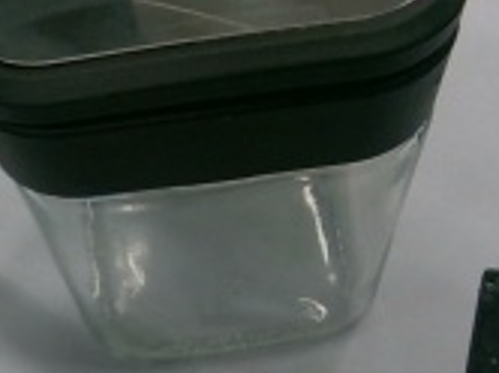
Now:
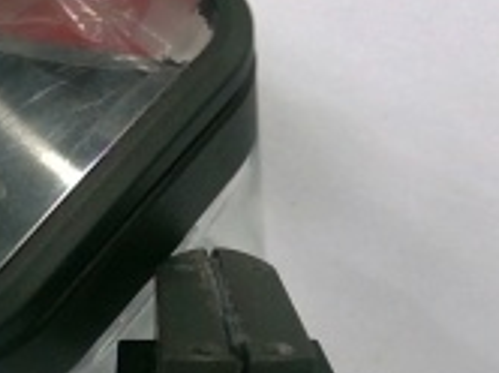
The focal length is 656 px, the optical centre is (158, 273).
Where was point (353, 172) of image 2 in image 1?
out of view
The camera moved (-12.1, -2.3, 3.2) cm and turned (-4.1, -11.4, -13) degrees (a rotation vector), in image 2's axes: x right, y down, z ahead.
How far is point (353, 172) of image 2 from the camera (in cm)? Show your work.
Same point in image 1: out of view, so can't triangulate
Depth by eye: about 18.2 cm
